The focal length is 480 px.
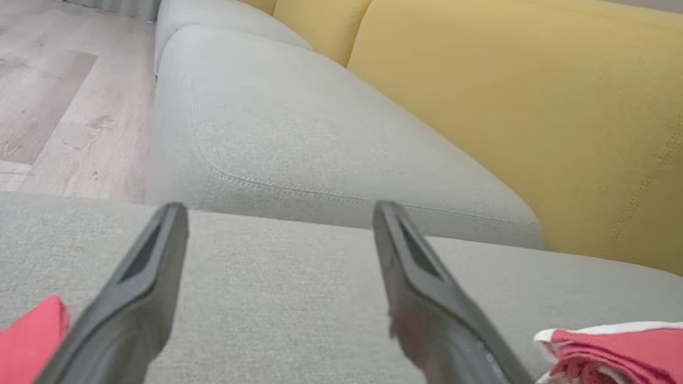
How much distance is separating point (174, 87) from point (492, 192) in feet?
1.913

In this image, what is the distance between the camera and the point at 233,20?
170.8 cm

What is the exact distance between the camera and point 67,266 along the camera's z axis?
251 millimetres

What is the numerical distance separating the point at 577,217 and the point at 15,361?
77.4 cm

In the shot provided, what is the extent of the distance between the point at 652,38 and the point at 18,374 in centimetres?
85.7

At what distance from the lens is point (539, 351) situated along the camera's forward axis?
12.60 inches

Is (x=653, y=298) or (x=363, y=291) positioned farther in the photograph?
(x=653, y=298)

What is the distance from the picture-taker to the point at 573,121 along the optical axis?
0.799 m

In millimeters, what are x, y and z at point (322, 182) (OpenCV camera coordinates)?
(-24, -12, 591)

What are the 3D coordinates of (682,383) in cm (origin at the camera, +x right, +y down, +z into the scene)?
(15.7, 8.9, 23.7)

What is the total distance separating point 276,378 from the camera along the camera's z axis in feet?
0.755

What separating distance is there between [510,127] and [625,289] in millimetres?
454

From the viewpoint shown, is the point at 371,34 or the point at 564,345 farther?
the point at 371,34

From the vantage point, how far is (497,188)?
79.4 centimetres

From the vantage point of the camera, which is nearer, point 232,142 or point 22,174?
point 232,142

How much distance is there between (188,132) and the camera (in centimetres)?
63.0

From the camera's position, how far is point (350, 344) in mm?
272

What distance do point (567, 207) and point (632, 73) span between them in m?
0.215

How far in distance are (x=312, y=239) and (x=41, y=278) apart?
0.646 feet

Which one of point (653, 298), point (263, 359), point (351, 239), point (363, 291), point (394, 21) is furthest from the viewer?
point (394, 21)

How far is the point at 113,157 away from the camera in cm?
116.8

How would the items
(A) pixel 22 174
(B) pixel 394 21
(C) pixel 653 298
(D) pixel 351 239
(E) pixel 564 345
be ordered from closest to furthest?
(E) pixel 564 345 → (D) pixel 351 239 → (C) pixel 653 298 → (A) pixel 22 174 → (B) pixel 394 21

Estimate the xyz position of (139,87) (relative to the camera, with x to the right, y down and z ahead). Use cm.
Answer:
(-78.1, -40.6, 174.6)
